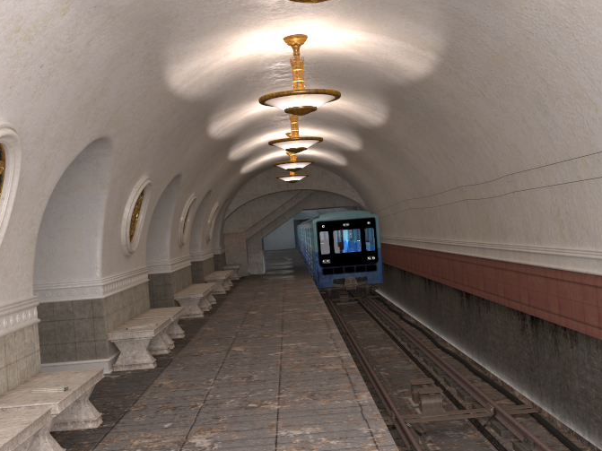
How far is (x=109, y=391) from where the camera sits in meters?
9.05

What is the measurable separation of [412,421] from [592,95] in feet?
16.8

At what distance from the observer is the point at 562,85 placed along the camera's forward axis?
731cm

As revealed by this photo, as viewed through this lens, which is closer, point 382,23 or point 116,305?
point 382,23

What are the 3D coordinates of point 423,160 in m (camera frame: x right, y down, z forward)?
(2.32, -1.22, 14.97)

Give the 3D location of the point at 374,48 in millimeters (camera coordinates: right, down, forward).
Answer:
(925, -2221, 9987)

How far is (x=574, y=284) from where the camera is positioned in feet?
28.9

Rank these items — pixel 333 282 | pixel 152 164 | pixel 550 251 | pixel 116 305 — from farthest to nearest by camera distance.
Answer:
pixel 333 282 → pixel 152 164 → pixel 116 305 → pixel 550 251

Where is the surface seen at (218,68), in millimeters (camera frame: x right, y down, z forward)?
(-1054, -2007, 10204)

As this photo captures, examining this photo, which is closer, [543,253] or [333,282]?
[543,253]

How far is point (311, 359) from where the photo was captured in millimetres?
10161

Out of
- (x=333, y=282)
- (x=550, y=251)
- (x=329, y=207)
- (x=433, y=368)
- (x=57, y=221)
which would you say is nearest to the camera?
(x=550, y=251)

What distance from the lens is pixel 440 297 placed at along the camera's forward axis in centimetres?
1739

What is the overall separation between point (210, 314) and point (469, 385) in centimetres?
686

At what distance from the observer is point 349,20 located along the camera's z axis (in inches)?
350

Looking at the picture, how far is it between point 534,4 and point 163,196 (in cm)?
1057

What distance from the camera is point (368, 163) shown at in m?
21.0

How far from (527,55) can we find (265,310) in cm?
1035

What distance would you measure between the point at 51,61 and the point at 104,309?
4.85 m

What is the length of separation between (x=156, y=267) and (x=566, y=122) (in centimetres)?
1037

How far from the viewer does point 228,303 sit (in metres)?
19.2

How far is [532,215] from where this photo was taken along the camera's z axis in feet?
32.8
